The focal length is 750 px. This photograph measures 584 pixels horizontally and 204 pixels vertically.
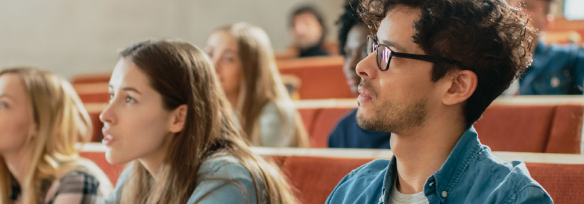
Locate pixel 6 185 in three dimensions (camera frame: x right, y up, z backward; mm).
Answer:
(-841, -248, -2200)

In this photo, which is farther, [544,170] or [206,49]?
[206,49]

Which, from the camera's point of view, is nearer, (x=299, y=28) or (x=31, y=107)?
(x=31, y=107)

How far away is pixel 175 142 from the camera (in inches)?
67.6

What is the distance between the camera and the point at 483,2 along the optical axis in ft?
3.93

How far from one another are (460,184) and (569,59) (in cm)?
214

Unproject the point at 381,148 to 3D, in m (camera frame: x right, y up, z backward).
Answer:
(0.27, -0.14, -2.28)

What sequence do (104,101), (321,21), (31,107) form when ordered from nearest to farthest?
(31,107)
(104,101)
(321,21)

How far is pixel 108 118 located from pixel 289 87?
2210mm

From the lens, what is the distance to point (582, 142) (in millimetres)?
2019

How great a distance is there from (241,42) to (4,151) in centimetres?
105

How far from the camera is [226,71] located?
9.49 ft

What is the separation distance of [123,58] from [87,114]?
1.72ft

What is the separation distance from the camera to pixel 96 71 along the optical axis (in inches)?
234

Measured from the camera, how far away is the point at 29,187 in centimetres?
203

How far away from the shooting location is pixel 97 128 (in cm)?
361

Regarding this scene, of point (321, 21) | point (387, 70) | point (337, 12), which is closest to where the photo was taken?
point (387, 70)

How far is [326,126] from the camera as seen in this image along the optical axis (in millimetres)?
2839

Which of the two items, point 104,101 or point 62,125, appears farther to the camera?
point 104,101

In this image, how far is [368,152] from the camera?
1.75m

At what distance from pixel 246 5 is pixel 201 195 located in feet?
18.3

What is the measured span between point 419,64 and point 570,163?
45 centimetres

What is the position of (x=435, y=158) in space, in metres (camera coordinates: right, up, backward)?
(0.23, -0.09, -1.22)
